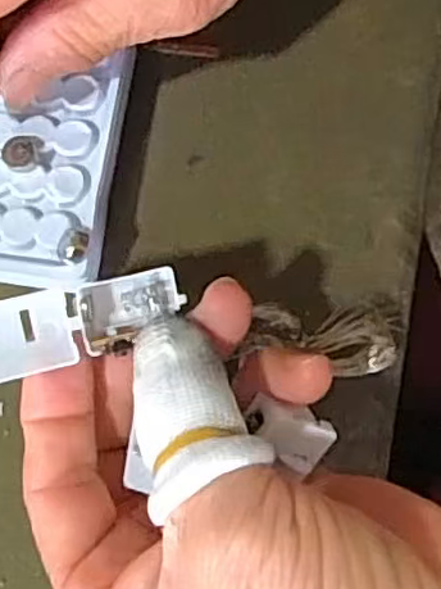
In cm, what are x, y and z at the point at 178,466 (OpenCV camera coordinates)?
(-0.9, 3.6, 16.1)

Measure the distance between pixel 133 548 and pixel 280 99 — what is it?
0.537ft

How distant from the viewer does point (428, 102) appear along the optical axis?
0.280 metres

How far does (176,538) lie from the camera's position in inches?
6.50

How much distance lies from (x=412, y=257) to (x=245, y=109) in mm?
75

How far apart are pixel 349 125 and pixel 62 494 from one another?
161 mm

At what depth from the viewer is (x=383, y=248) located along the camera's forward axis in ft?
0.868

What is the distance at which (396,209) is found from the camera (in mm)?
268

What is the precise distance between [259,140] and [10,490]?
144mm

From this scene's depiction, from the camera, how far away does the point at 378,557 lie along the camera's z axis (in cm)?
16.0

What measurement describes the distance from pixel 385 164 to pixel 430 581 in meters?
0.149

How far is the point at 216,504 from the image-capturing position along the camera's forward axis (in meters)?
0.156

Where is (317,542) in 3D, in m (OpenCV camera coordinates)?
(0.019, 0.049, 0.155)

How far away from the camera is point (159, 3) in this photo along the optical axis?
0.204 metres

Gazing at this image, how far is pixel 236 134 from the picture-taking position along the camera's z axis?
275 millimetres

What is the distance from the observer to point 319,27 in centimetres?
28.5

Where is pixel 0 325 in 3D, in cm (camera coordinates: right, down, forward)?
(-5.3, 0.7, 18.5)

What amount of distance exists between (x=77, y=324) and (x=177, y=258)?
0.077 metres
